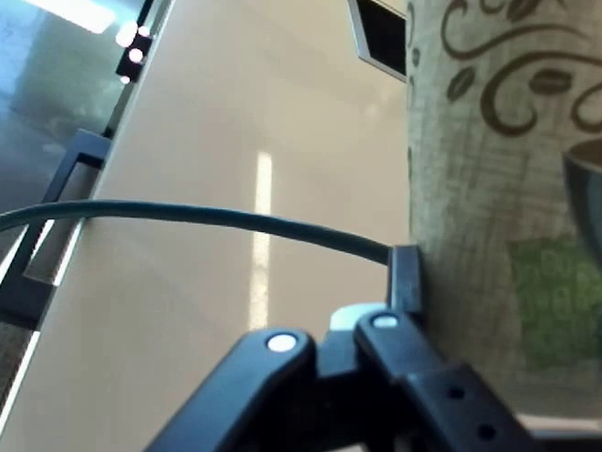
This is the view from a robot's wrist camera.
Can you tell if the spot at pixel column 278, row 16 is more than 300 mm away from the camera?
Yep
How far is the spot at pixel column 96, row 29 from where the picture was taken? (Unit: millimetres) Tell me briefly.
Close to 2463 mm.
quick check: the spot at pixel column 466, row 379 or the spot at pixel column 510, row 38 closer to cam? Tell me briefly.
Closer: the spot at pixel column 466, row 379
Tell me the distance from the viewpoint to the spot at pixel column 378, row 286. (Unit: millimetres) Tell me briefly.
Depth: 432 mm.
Give me the range from the camera to the spot at pixel column 529, row 404. (Unit: millimetres) Tell me briefly.
133 mm from the camera.
Camera-to-spot at pixel column 301, row 131 range? (Unit: millimetres) Tell me briefly.
Roughly 547 mm.
